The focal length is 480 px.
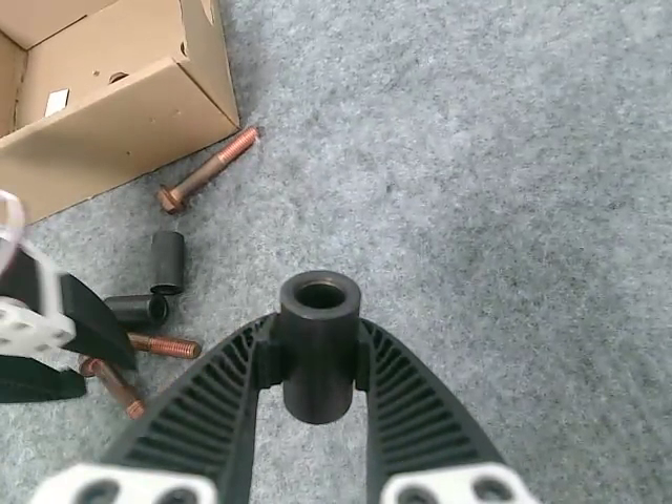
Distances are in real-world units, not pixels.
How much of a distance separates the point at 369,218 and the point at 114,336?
0.137 meters

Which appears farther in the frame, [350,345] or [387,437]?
[350,345]

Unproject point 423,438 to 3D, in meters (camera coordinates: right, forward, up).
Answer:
(0.017, 0.088, -0.035)

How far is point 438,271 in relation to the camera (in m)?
0.233

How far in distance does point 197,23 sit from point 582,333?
262 mm

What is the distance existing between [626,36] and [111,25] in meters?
0.364

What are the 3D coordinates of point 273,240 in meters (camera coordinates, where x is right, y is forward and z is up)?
(-0.033, 0.269, 0.003)

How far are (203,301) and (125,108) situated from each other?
11.4 centimetres

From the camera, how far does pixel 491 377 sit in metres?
0.209

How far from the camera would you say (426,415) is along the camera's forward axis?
0.303 feet

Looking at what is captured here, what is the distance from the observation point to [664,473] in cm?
17.7

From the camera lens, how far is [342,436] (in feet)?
0.725

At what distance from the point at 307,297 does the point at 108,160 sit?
8.85 inches

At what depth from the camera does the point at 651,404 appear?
18.6cm

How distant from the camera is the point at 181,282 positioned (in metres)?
0.266

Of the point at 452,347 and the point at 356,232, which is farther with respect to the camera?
the point at 356,232

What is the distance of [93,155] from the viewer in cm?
28.8

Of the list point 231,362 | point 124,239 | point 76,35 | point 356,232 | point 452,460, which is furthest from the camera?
point 76,35

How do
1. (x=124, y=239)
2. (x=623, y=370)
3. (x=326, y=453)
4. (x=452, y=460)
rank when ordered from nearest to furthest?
(x=452, y=460)
(x=623, y=370)
(x=326, y=453)
(x=124, y=239)

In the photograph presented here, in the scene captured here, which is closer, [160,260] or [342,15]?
[160,260]

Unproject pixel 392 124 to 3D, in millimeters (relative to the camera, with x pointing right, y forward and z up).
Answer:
(34, 271, 69)

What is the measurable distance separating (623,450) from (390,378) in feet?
0.443

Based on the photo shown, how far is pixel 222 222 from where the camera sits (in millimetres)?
285
